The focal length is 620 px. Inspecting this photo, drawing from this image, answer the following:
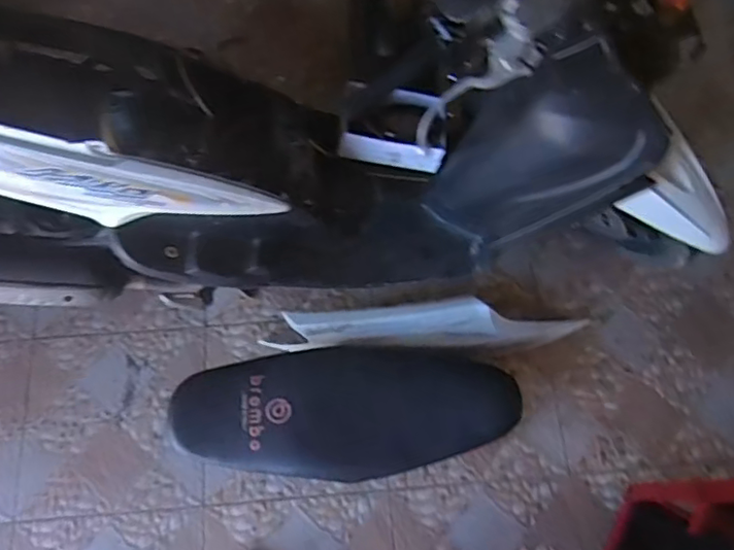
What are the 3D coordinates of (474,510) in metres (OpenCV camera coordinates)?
(0.239, 0.523, 1.374)

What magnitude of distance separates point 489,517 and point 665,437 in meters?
0.45

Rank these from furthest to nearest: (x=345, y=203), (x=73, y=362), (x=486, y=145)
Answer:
(x=73, y=362) > (x=345, y=203) > (x=486, y=145)

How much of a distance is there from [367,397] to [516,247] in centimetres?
57.6

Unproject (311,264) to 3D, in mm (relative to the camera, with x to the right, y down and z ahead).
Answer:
(-108, -21, 1205)

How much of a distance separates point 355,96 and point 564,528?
1.03 meters

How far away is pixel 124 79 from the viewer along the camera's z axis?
44.58 inches

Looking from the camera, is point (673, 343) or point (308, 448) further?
point (673, 343)

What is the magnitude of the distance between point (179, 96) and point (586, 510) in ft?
3.97

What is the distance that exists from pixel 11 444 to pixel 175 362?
1.297 ft

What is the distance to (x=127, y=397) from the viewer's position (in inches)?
56.81

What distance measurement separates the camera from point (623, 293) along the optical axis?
1574 mm

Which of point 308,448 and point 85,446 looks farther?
point 85,446

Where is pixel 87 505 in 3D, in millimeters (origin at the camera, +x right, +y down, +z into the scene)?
(-613, 505, 1355)

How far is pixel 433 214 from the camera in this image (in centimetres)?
133.9

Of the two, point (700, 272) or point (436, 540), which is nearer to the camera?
point (436, 540)

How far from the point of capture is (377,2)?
1.60 metres

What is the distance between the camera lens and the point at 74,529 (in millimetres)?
1337

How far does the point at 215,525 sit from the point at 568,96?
1112mm

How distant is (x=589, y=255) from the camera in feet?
5.21

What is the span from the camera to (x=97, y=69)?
3.629 ft

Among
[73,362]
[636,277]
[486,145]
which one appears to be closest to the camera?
[486,145]

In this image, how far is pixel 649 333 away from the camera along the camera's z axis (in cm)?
153.7
